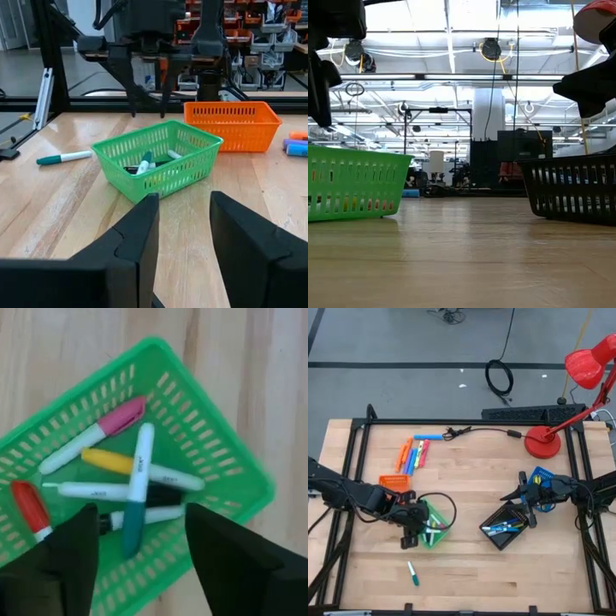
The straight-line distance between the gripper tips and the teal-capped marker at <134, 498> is 6.3 cm.
